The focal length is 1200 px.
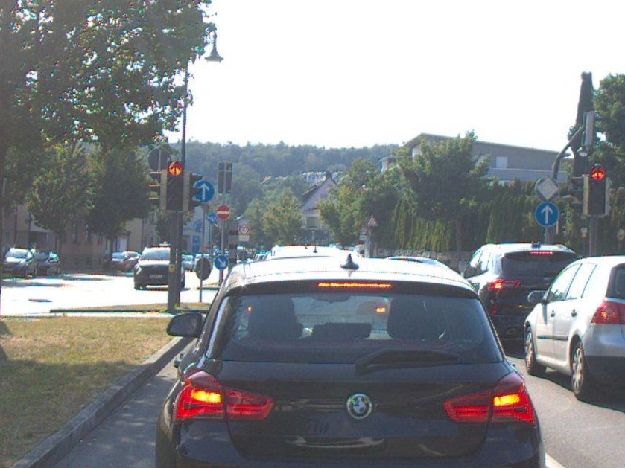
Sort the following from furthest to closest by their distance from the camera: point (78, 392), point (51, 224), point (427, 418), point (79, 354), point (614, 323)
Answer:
point (51, 224) → point (79, 354) → point (614, 323) → point (78, 392) → point (427, 418)

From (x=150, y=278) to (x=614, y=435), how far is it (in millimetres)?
38869

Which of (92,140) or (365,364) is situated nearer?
(365,364)

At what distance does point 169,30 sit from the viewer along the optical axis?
17990 millimetres

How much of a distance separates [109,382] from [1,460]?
15.6 ft

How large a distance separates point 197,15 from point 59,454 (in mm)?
9454

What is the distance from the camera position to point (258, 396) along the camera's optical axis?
488 centimetres

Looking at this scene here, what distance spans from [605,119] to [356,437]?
5140cm

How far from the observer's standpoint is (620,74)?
55.0 m

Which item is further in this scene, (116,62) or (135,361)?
(116,62)

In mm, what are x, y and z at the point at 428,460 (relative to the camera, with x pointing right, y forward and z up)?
(467, 4829, -869)

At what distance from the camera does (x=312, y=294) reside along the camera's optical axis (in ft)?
16.9

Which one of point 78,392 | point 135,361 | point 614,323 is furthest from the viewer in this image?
point 135,361

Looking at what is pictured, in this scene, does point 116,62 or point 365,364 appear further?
point 116,62

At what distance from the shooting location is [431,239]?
69.5 m

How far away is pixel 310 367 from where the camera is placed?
192 inches

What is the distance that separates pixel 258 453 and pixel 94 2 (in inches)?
437

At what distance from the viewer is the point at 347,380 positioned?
4828mm

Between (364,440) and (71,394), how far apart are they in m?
6.77

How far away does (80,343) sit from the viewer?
17.5m

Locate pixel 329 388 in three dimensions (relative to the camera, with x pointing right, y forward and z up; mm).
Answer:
(69, 4887, -599)

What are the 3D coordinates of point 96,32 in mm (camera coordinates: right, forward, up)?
(-3153, 17547, 2811)

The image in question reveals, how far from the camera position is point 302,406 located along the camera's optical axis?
491 cm
